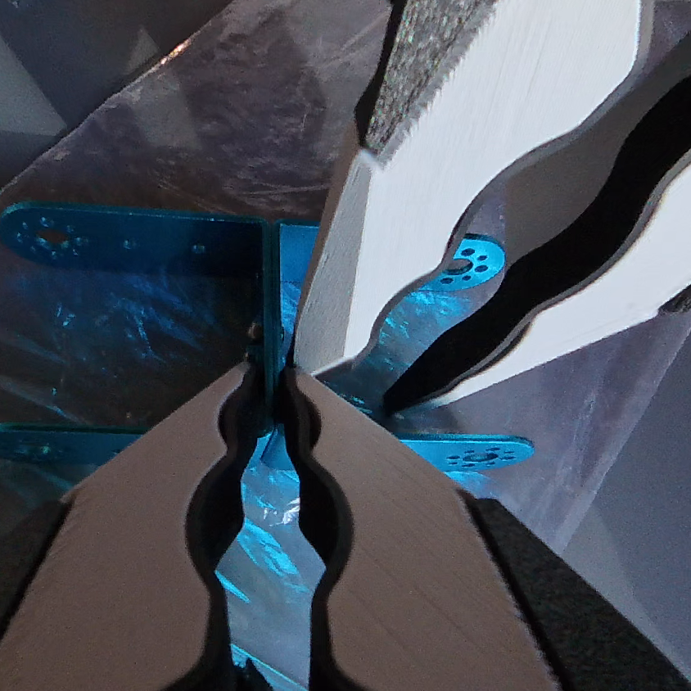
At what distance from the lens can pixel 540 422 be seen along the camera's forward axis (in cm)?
18.7

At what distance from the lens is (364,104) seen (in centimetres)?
11.4

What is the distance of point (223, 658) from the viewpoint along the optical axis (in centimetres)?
6.8

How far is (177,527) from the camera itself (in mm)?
85

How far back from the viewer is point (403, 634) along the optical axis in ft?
0.236

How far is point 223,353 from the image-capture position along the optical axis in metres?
0.172

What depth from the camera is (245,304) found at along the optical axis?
0.591 ft

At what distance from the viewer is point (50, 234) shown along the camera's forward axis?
162 mm

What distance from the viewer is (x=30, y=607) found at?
7.1cm
